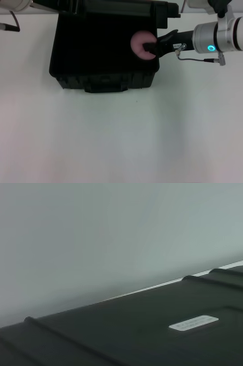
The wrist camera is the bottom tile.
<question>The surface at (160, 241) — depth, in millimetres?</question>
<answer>574 millimetres</answer>
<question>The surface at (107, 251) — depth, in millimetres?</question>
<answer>550 millimetres</answer>
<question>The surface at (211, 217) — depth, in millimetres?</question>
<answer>585 millimetres</answer>
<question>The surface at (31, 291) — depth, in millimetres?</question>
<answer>540 millimetres</answer>
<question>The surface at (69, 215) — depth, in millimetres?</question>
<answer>493 millimetres</answer>
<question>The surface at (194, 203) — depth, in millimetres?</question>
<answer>557 millimetres</answer>
